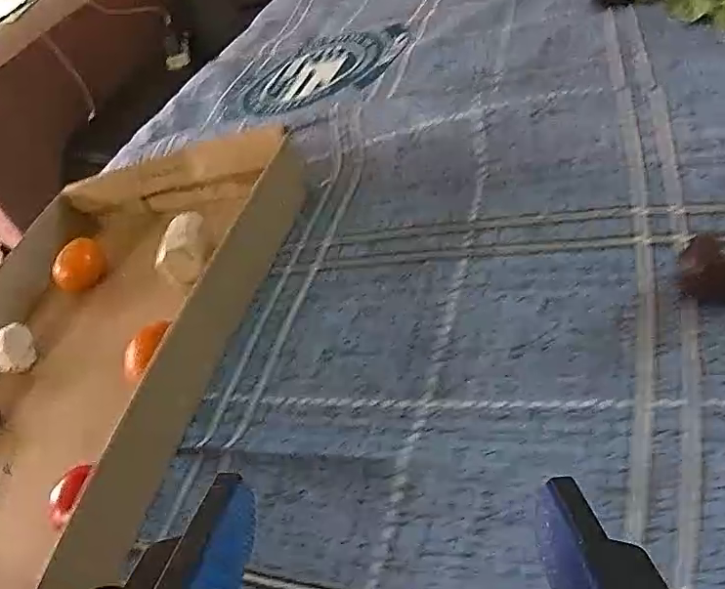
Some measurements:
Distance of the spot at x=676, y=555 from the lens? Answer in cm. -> 12.8cm
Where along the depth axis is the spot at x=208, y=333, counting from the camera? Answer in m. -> 0.237m
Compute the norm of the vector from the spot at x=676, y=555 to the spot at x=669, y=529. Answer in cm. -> 0.8cm
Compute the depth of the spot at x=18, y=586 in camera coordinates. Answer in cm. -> 19.8cm
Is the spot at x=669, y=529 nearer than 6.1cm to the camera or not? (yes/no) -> no
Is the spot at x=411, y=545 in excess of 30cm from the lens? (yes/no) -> no
